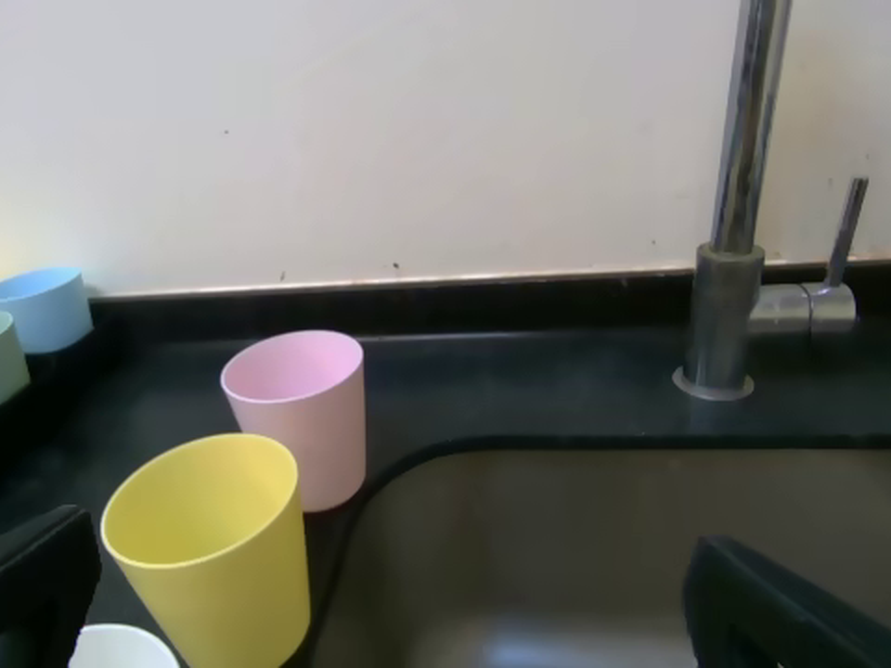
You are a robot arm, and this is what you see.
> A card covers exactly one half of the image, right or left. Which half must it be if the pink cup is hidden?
left
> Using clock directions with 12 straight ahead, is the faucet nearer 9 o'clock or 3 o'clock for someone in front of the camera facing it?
9 o'clock
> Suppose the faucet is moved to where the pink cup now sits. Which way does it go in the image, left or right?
left
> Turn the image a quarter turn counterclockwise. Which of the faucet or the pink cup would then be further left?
the faucet
